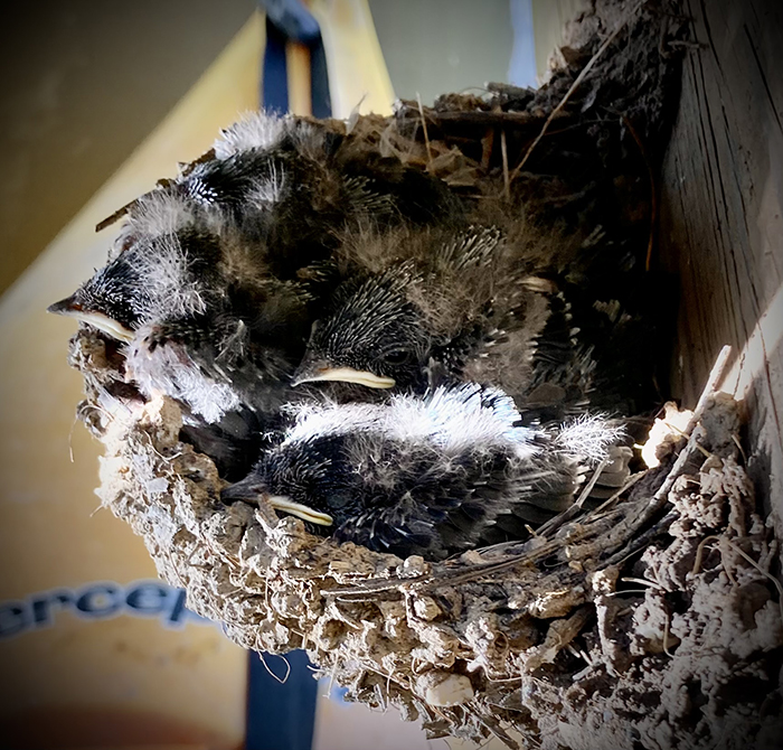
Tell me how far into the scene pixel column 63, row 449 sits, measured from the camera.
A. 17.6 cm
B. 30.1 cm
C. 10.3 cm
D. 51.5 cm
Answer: B
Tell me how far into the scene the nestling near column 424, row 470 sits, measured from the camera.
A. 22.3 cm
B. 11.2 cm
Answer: A
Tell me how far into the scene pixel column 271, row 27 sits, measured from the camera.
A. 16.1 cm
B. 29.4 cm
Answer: B
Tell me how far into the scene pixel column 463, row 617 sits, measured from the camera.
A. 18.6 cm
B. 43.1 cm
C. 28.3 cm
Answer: A
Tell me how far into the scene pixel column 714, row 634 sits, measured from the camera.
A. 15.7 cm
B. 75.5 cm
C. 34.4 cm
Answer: A
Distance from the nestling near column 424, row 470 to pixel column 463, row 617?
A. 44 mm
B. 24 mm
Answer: A
